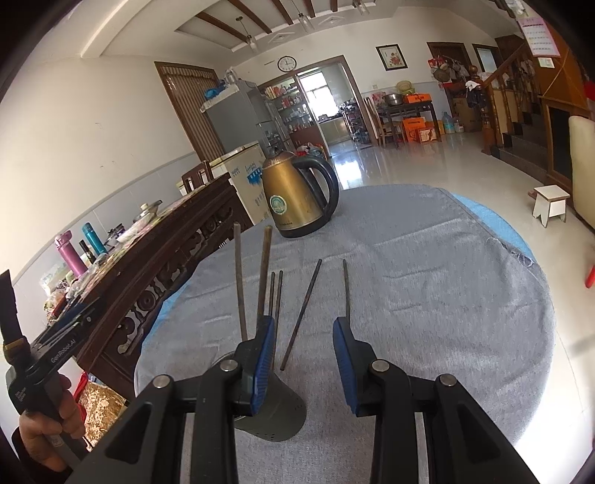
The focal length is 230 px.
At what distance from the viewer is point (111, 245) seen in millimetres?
963

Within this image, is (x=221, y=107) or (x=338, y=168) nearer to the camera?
(x=221, y=107)

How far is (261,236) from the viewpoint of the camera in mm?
705

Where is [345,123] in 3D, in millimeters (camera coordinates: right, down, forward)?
(935, -2961, 4170)

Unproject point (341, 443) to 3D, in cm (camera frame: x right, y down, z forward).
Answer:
(4.3, 19.3, 18.4)

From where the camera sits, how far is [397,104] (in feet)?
9.319

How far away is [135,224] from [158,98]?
6.775 ft

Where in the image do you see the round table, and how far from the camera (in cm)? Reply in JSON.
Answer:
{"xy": [427, 282], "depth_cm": 31.4}

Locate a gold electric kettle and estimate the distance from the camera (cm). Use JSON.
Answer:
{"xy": [293, 196], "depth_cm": 54.3}

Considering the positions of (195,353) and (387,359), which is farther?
(195,353)

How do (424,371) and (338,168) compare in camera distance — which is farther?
(338,168)

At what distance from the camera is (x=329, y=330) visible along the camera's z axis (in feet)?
1.060

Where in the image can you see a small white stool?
[550,203]

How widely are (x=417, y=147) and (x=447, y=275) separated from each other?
145.22 inches

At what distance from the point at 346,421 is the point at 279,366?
0.130 meters

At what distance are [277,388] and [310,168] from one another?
48.7cm

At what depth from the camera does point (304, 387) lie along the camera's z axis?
0.859ft

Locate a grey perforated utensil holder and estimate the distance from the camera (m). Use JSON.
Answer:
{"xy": [277, 409], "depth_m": 0.179}

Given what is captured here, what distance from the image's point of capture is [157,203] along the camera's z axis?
942mm

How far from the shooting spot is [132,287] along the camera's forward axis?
1.607 feet

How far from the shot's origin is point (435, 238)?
0.383 meters
